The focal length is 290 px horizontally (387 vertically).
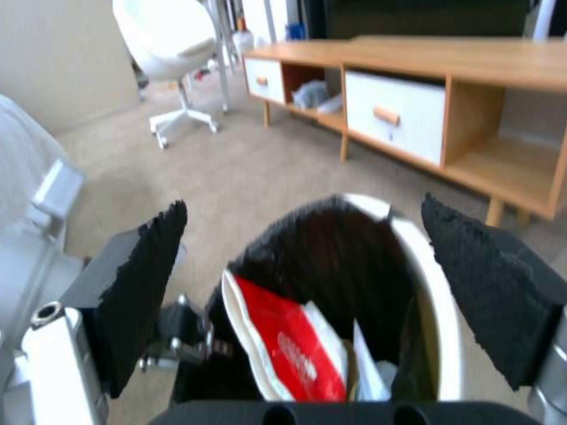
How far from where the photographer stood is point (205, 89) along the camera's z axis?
126.96 inches

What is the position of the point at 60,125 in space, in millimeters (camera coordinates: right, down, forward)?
(-2393, -699, 3107)

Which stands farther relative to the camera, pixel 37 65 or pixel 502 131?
pixel 37 65

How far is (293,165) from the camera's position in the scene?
1518mm

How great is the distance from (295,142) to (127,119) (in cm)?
208.6

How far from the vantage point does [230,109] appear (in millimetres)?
2487

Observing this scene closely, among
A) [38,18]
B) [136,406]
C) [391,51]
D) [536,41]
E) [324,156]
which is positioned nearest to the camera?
[136,406]

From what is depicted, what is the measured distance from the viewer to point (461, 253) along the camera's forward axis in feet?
0.321

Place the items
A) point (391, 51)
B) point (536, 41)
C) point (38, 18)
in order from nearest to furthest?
point (536, 41)
point (391, 51)
point (38, 18)

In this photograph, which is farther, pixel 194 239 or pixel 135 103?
pixel 135 103

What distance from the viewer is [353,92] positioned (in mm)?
1228

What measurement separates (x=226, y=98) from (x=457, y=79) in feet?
6.355

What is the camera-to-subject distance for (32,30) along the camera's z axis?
2863 millimetres

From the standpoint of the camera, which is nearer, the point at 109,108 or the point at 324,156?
the point at 324,156

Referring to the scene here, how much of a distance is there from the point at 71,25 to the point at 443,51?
3.568 m

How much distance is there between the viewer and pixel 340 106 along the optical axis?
146.4cm

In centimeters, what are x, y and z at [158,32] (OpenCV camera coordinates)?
(-89.8, -96.7, 208.2)

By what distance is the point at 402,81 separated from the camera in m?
1.007

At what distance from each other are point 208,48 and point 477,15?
1.689 metres

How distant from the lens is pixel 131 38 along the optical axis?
6.141 feet

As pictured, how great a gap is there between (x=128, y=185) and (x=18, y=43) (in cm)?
228.0

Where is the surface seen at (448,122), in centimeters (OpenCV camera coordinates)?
(50.3, -20.5, 88.5)

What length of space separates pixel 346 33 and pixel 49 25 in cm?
306.2
